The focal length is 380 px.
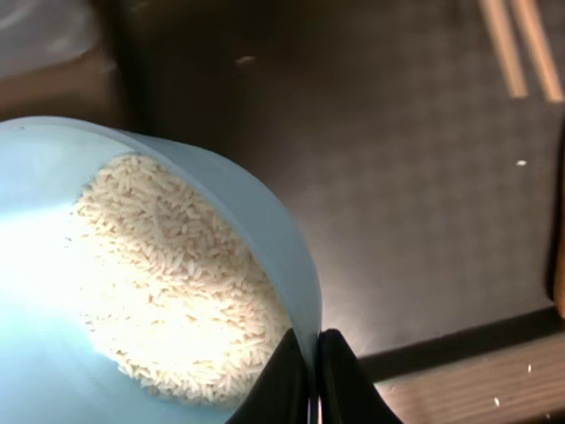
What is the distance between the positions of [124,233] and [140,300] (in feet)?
0.080

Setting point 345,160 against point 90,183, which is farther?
point 345,160

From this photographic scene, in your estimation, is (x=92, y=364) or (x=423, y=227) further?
(x=423, y=227)

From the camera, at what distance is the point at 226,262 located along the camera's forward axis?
0.414 ft

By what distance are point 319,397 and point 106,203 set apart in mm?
101

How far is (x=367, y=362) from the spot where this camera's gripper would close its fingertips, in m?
0.168

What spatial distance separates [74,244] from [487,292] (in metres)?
0.231

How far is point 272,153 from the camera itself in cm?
21.8

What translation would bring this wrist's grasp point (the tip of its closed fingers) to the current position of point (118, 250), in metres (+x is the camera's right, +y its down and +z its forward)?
(-0.062, -0.021, 0.041)

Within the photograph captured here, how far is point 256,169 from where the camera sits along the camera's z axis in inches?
8.63

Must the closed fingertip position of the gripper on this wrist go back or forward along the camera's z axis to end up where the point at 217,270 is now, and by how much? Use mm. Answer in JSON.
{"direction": "forward", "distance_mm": 33}

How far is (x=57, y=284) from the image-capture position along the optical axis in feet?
0.463

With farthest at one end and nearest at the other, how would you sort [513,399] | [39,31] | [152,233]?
[513,399] > [39,31] > [152,233]

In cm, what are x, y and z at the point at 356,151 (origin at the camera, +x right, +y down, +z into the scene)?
(4.3, -3.5, 21.9)

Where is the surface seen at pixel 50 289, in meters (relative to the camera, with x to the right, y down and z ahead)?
(-0.082, 0.027, 0.141)

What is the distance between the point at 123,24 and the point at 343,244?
0.555 ft

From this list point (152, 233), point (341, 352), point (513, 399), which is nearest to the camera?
point (341, 352)

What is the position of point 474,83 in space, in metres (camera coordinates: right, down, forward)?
(0.112, -0.075, 0.214)

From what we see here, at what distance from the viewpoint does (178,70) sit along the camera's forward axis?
0.686 feet

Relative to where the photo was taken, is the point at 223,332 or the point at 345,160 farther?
the point at 345,160

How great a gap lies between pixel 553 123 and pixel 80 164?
9.84 inches

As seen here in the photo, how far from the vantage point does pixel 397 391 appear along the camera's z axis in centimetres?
24.9

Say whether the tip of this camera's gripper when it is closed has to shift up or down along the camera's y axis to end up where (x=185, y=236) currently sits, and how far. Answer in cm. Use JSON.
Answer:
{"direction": "up", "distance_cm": 2.6}

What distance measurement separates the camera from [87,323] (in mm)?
144

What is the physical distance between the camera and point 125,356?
0.143 meters

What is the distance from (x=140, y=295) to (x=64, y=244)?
33 millimetres

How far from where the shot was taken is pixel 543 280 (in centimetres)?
23.7
